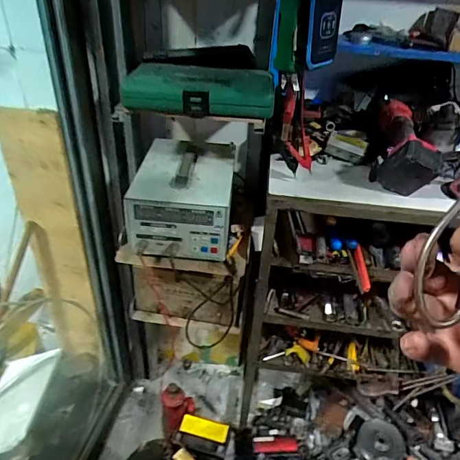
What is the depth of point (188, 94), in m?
0.780
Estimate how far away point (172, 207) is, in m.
0.868
